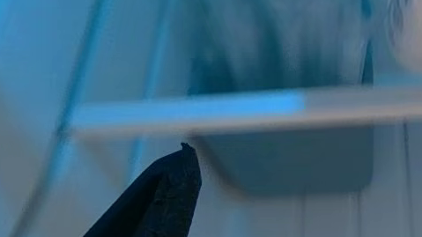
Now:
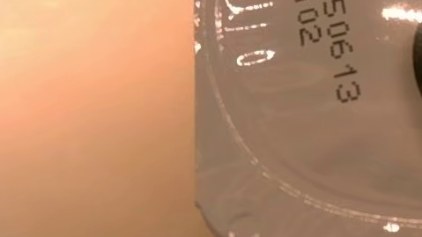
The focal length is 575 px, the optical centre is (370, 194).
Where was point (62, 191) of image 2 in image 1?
out of view
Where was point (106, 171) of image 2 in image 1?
out of view
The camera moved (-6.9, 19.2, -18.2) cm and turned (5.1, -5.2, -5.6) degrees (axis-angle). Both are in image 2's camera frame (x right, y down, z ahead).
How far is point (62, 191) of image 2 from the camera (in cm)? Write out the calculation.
Match in image 1: out of view, so can't triangulate
Depth ≈ 50.8 cm
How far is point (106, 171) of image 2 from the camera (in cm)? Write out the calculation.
Match in image 1: out of view, so can't triangulate
Depth ≈ 51.6 cm
